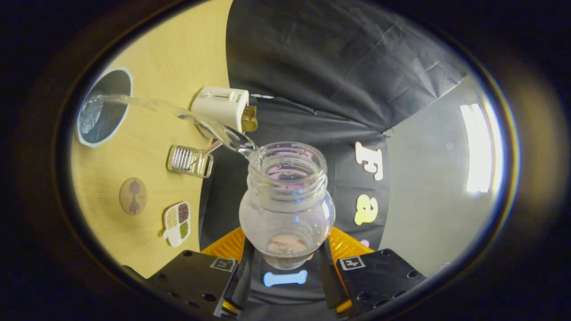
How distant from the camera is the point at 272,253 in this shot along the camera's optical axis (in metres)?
0.085

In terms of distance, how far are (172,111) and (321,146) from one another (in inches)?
34.14

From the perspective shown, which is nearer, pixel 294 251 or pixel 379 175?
pixel 294 251

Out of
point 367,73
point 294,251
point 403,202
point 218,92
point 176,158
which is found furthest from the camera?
point 403,202

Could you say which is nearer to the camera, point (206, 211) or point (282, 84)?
point (206, 211)

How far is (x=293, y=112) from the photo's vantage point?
967 millimetres

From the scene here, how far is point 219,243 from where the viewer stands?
0.090m

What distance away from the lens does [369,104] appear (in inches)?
34.27

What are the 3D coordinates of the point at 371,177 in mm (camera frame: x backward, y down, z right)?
(-1015, 100, 645)

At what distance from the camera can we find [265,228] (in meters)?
0.085

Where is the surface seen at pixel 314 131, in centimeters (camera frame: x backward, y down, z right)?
(-97.5, -27.2, 17.6)

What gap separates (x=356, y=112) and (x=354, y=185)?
0.634 m

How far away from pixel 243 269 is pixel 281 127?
924 millimetres

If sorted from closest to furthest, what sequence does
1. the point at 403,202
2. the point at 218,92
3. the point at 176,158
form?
the point at 176,158 < the point at 218,92 < the point at 403,202

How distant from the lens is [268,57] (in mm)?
566

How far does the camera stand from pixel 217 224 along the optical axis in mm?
643

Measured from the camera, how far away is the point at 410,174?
40.37 inches

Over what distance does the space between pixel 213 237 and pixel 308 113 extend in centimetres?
110.0

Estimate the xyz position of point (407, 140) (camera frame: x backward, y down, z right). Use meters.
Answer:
(-1.056, -0.285, 1.162)

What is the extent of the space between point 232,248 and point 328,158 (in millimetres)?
922

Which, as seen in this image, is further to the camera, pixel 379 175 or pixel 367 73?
pixel 379 175

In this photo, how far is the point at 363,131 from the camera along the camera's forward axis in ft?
3.672

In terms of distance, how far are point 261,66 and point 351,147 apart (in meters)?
0.892
